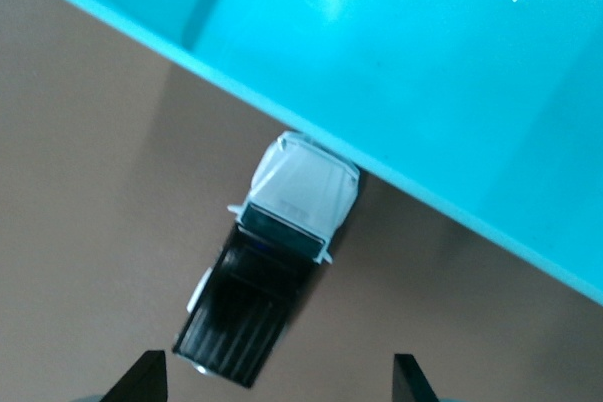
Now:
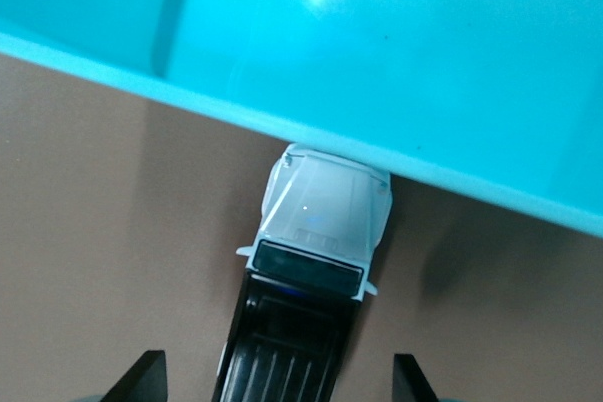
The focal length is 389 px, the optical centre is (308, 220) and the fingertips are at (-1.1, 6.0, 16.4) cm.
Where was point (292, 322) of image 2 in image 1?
[263, 270]
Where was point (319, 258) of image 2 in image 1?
[292, 226]
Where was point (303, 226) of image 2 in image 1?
[284, 199]
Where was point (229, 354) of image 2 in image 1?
[208, 286]
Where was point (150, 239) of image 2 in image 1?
[148, 185]
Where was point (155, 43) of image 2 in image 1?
[189, 20]
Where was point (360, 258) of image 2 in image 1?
[324, 232]
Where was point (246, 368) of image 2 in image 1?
[219, 300]
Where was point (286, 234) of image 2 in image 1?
[270, 202]
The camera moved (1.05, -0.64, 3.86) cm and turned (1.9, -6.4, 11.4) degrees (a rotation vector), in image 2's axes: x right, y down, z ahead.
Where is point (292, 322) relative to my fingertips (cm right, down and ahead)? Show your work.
In image 1: (263, 270)
Lens distortion: small
Without the rotation = (263, 270) rotated by (-1.9, 6.4, -11.4) degrees = (318, 286)
Shift in y = 286 - 322 = -36 px
Pixels from centre = 286 - 220 = 66 px
Depth = (focal length * move down - pixels from centre * move ahead) / shift = (389 * (-0.64) - 66 * 3.86) / (-36) = (-248.96 - 254.76) / (-36) = -503.72 / (-36) = 14.0 cm
Right of the camera = (x - centre x) * depth / focal length = (292 - 308) * 14.0 / 389 = -0.6 cm
Down from the camera = (y - centre y) * depth / focal length = (322 - 220) * 14.0 / 389 = 3.7 cm
Offset = (right, down, depth) - fingertips = (-0.6, 3.7, 14.0) - (-1.1, 6.0, 16.4) = (0.5, -2.3, -2.4) cm
Between the fingers? no
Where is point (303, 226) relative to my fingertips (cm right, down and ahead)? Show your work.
In image 1: (284, 199)
Lens distortion: small
Without the rotation = (284, 199) rotated by (-1.9, 6.4, -11.4) degrees = (325, 213)
Shift in x = 325 - 303 = 22 px
Pixels from centre = 325 - 308 = 17 px
Depth = (focal length * move right - pixels from centre * move ahead) / shift = (389 * 1.05 - 17 * 3.86) / 22 = (408.45 - 65.62) / 22 = 342.83 / 22 = 15.6 cm
Right of the camera = (x - centre x) * depth / focal length = (303 - 308) * 15.6 / 389 = -0.2 cm
Down from the camera = (y - centre y) * depth / focal length = (226 - 220) * 15.6 / 389 = 0.2 cm
Offset = (right, down, depth) - fingertips = (-0.2, 0.2, 15.6) - (-1.1, 6.0, 16.4) = (0.9, -5.8, -0.8) cm
Between the fingers? no
